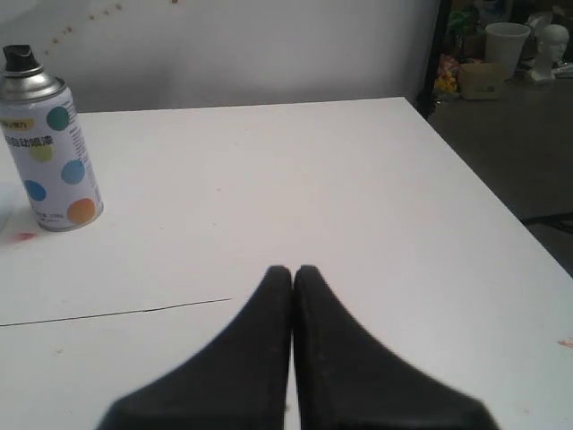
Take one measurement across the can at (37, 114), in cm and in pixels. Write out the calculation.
True size ~ 16.9 cm
Edge pixels: (17, 45), (70, 229)
Size in the image = sqrt((70 - 17)**2 + (229 - 45)**2) = 191 px
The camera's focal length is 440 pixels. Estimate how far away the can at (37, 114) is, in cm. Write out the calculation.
Distance = focal length * true size / size in the image = 440 * 16.9 / 191 = 38.9 cm
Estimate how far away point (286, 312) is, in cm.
9.3
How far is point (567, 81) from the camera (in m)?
3.146
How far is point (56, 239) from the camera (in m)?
0.420
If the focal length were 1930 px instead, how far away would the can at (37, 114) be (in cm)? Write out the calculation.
Distance = focal length * true size / size in the image = 1930 * 16.9 / 191 = 170.8 cm
